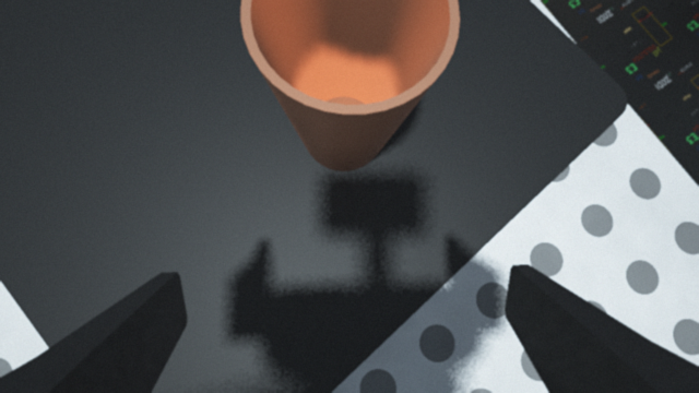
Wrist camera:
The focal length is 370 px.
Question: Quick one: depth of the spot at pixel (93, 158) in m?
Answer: 0.21 m

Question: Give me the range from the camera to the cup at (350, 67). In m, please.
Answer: 0.19 m

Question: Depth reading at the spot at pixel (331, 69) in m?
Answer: 0.19 m

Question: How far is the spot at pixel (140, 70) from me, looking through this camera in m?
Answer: 0.22 m

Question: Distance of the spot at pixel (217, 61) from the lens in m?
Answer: 0.22 m

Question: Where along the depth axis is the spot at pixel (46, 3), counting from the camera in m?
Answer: 0.23 m

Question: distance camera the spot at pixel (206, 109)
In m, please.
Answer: 0.22 m

